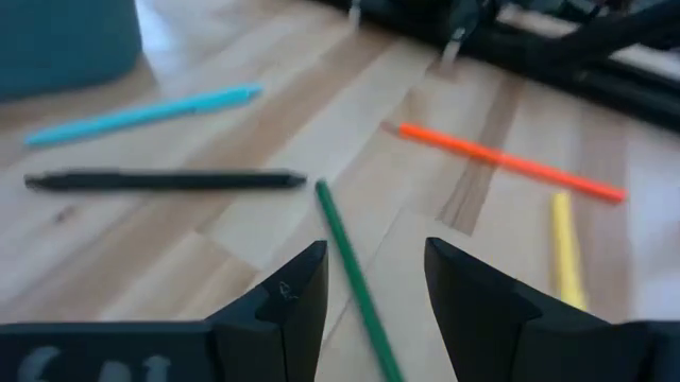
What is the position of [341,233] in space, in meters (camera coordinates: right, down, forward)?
(-0.001, 0.021, 0.184)

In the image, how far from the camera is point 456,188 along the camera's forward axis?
221 millimetres

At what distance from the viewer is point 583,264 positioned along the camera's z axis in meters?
0.195

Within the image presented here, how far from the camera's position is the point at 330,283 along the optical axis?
0.550ft

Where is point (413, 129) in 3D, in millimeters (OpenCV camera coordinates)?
(51, -47, 249)

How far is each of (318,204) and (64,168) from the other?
14.5 cm

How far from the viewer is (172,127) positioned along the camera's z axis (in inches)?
8.86

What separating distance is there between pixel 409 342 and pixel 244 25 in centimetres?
31.5

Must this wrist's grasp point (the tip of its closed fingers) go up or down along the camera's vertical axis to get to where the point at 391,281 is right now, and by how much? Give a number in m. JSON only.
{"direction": "down", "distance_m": 0.025}

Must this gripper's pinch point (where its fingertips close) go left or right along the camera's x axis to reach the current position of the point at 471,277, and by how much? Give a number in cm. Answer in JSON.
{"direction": "right", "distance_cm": 1.8}

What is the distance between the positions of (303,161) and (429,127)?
10.3 centimetres

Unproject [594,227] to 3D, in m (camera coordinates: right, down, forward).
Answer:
(0.158, 0.021, 0.214)

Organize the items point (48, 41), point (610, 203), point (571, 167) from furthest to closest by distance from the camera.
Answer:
point (571, 167) > point (610, 203) > point (48, 41)

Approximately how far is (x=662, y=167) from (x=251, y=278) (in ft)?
1.038

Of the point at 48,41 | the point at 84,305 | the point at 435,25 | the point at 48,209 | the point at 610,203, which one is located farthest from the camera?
the point at 435,25

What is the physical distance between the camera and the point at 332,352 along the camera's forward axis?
0.147 m

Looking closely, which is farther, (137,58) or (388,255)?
(137,58)

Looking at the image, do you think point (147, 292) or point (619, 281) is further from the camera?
point (619, 281)

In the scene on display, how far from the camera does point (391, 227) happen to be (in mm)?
194

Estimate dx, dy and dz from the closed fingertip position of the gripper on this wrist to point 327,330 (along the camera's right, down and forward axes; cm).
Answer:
(-1.7, 4.2, 4.3)

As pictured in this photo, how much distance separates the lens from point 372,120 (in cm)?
25.6

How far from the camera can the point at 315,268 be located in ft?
0.268

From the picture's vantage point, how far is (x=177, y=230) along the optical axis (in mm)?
176

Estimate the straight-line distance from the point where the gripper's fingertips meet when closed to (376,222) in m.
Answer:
0.087

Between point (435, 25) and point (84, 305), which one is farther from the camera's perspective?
point (435, 25)

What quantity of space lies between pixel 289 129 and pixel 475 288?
0.622 ft

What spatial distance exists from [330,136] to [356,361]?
0.146 metres
